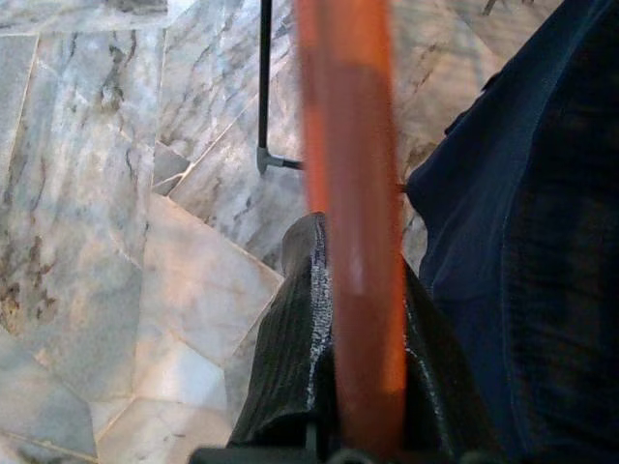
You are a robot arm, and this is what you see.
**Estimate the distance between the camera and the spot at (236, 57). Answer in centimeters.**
92.8

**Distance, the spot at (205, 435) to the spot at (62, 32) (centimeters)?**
97.0

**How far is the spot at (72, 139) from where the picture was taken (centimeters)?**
85.4

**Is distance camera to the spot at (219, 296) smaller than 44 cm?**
Nope

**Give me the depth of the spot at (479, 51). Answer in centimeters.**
94.9

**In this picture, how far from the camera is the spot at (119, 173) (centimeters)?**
83.1

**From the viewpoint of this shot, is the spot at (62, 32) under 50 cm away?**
Nope

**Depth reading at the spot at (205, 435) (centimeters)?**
68.8

